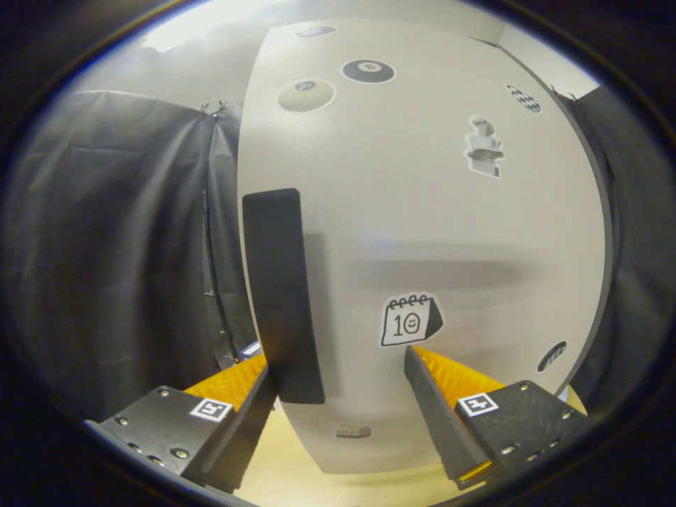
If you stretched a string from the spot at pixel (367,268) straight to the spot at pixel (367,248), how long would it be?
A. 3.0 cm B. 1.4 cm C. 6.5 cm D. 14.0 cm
B
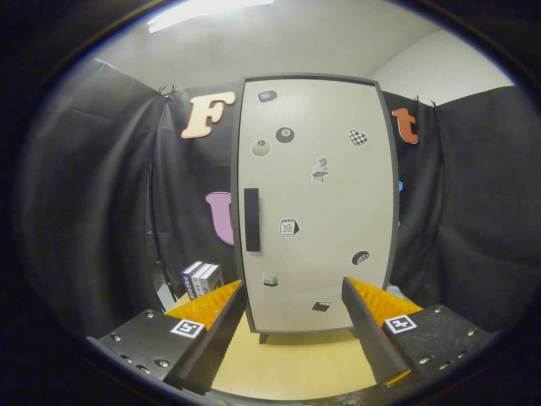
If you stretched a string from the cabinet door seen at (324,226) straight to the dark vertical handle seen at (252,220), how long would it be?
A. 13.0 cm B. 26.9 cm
A
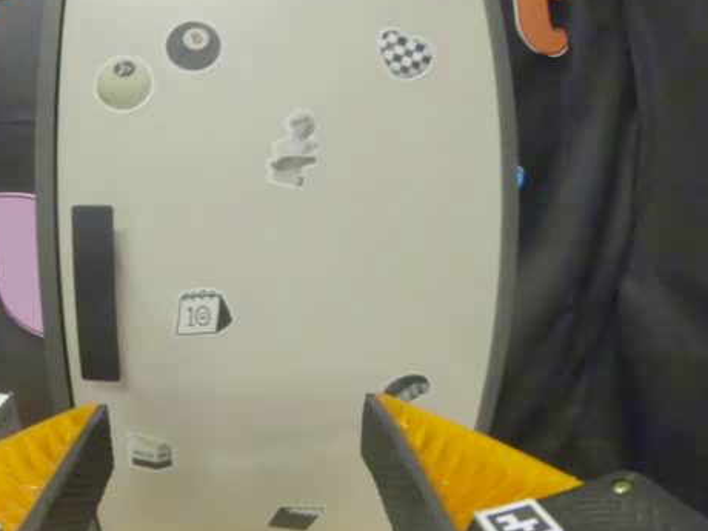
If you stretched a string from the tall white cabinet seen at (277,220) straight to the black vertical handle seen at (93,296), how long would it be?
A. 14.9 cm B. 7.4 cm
A
